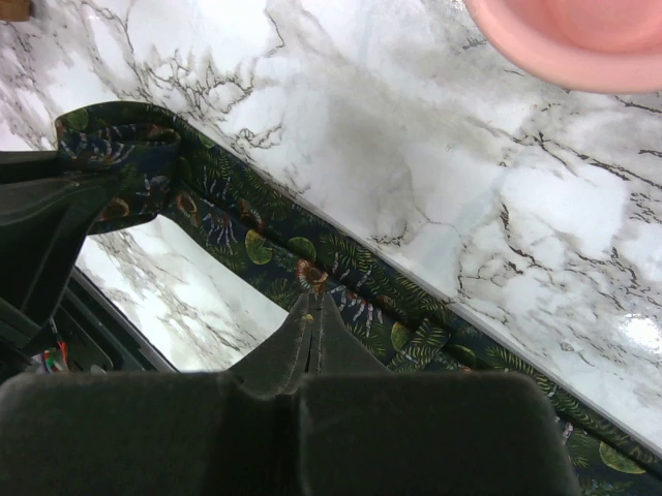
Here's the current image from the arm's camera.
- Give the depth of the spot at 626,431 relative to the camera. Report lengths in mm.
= 157
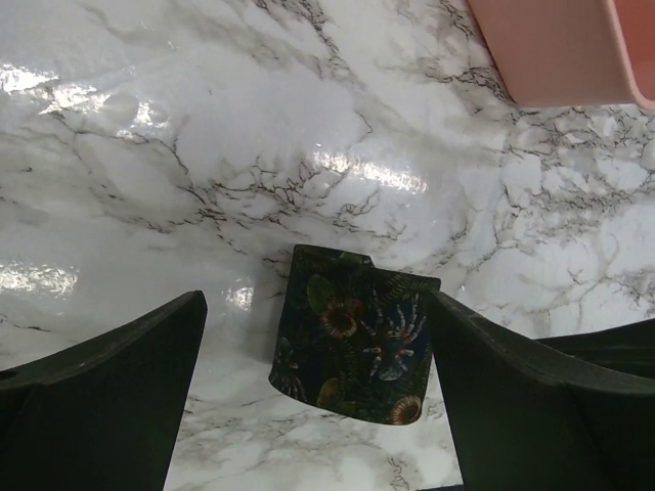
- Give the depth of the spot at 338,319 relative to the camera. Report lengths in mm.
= 186
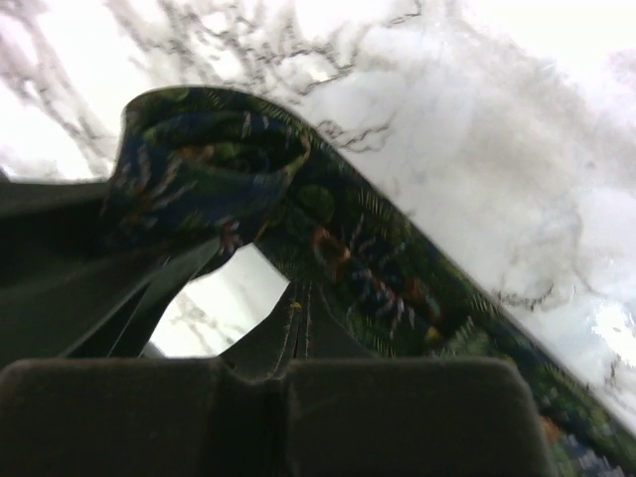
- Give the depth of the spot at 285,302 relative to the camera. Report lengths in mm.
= 123
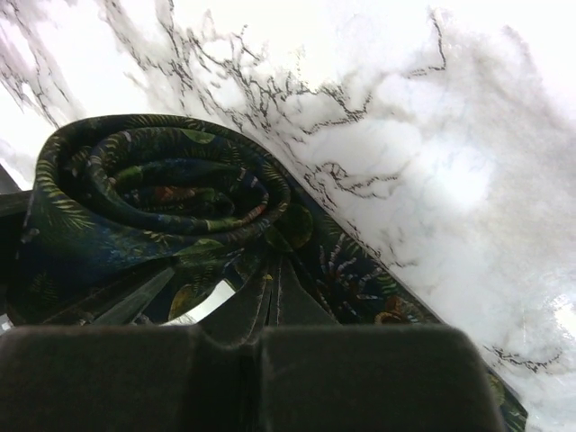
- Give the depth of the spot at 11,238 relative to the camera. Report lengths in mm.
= 98
